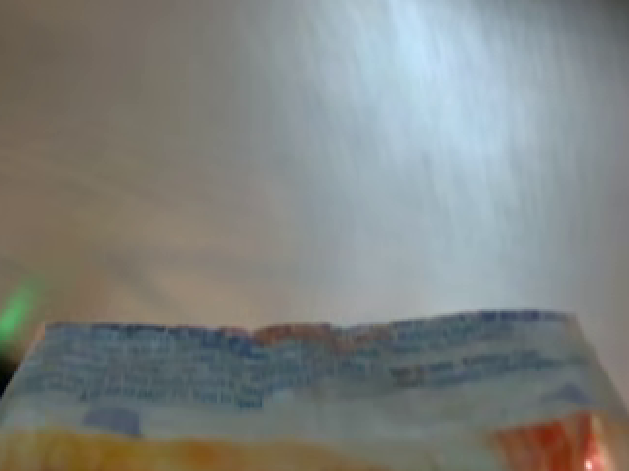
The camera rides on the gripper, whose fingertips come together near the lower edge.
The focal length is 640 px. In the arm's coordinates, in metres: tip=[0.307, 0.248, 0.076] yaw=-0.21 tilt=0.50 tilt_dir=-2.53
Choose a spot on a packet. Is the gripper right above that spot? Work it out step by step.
Packet: pixel (315, 440)
Going straight down, the gripper lands at: (421, 121)
Error right in the picture ≈ 0.008 m, ignoring height (the point only appears left of the landing spot because of the viewpoint)
Error up in the picture ≈ 0.034 m, ignoring height (the point only appears below the landing spot because of the viewpoint)
Picture right, in the arm's axes = (cos(yaw), sin(yaw)) = (cos(-0.21), sin(-0.21)) = (0.978, -0.208)
Picture up, in the arm's axes = (-sin(yaw), cos(yaw)) = (0.208, 0.978)
Move = error right × picture right + error up × picture up = 0.008 × (0.978, -0.208) + 0.034 × (0.208, 0.978) = (0.015, 0.032) m
Target = tip + move = (0.307, 0.248) + (0.015, 0.032) = (0.322, 0.280) m
Length of the move = √(0.015² + 0.032²) = 0.035 m
Lined up (within 0.02 m)? 0.035 ≥ 0.02, so no
